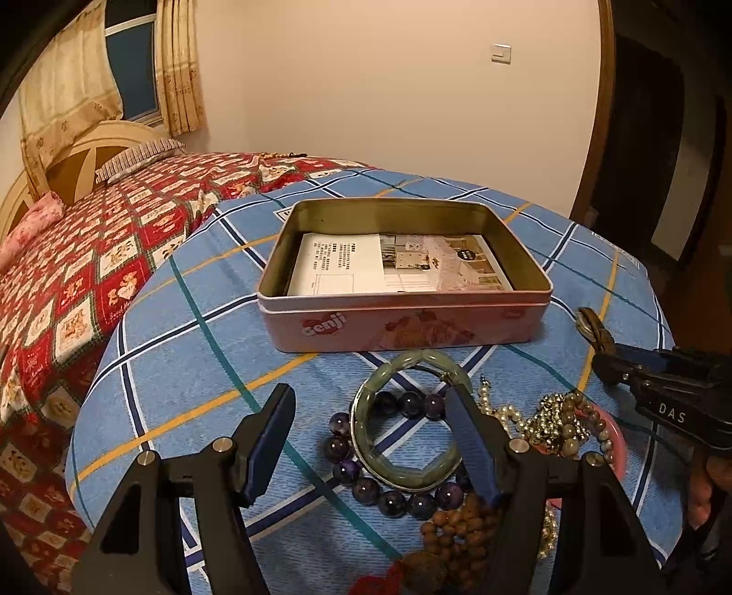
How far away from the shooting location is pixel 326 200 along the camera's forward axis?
261 millimetres

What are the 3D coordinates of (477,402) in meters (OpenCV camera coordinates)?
(0.067, 0.054, 0.158)

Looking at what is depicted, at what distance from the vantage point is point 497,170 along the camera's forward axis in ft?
3.535

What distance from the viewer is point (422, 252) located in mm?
275

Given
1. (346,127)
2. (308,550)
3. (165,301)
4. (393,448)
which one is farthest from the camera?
(346,127)

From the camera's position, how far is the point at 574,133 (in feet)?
2.439

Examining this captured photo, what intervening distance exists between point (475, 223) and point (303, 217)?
0.606 feet

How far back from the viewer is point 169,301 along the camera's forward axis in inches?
8.37

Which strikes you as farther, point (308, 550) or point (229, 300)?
point (229, 300)

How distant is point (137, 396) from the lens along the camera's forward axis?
14.0 cm

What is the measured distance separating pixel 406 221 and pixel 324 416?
214 mm

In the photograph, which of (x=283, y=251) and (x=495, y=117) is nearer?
(x=283, y=251)

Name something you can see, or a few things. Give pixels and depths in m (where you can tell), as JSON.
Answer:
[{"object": "purple bead bracelet", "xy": [341, 423]}, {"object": "red patterned cover", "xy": [92, 274]}, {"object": "green jade bangle", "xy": [430, 357]}, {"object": "pink bangle", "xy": [618, 439]}, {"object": "open pink tin", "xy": [403, 320], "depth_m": 0.171}, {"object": "blue checked cloth", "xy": [206, 366], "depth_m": 0.170}]

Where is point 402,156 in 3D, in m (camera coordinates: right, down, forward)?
(0.183, -0.849, 1.330)

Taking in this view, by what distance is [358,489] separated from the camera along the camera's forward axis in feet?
0.379

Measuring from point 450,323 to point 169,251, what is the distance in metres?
0.370

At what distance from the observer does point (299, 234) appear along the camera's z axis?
0.275 metres

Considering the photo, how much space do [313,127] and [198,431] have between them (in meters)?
1.938
